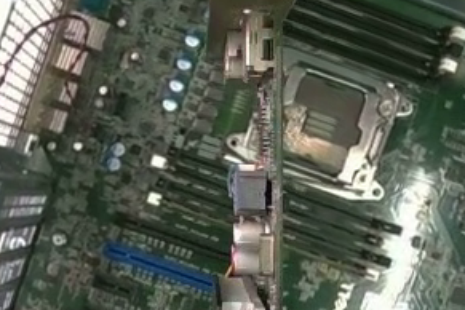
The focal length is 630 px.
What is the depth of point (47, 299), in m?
0.39
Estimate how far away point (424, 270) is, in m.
0.40
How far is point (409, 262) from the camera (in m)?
0.40
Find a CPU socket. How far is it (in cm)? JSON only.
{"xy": [337, 120], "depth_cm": 39.1}
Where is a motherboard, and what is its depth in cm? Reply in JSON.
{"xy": [419, 114], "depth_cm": 39.4}
